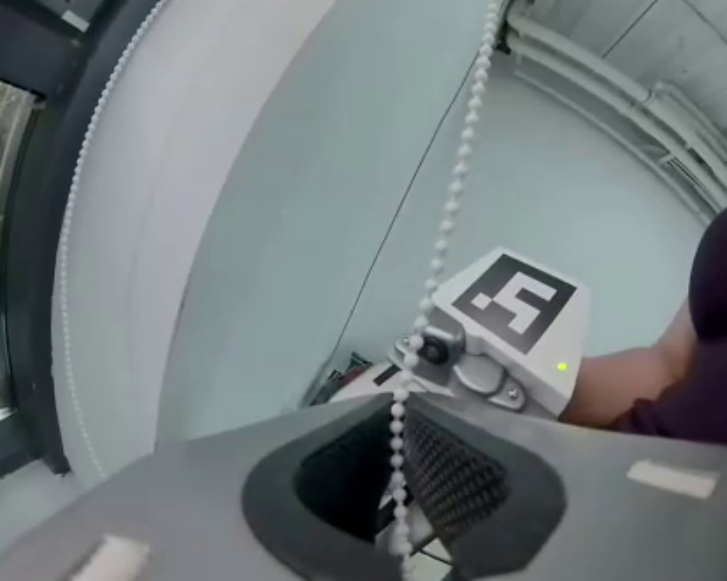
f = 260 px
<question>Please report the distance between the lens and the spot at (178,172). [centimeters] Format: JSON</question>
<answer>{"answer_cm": 16.3}</answer>
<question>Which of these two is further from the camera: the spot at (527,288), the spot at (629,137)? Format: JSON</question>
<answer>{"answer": "spot at (629,137)"}</answer>
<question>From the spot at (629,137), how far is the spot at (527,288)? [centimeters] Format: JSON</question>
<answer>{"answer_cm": 251.3}</answer>
